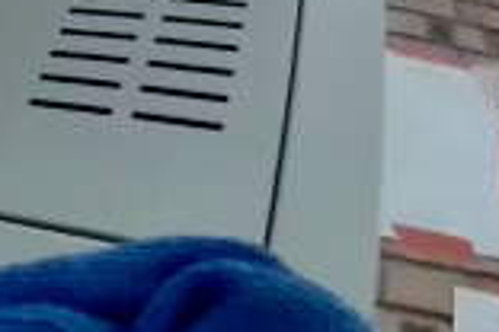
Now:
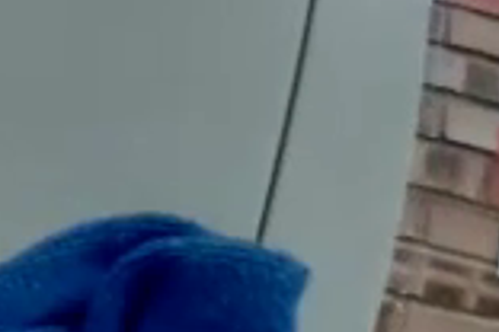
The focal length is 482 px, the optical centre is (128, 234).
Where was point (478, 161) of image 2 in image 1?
out of view
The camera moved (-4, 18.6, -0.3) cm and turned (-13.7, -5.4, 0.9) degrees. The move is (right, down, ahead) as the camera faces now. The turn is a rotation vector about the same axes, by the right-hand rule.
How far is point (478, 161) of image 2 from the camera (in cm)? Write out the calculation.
In image 1: out of view, so can't triangulate
Estimated depth ~ 48.5 cm
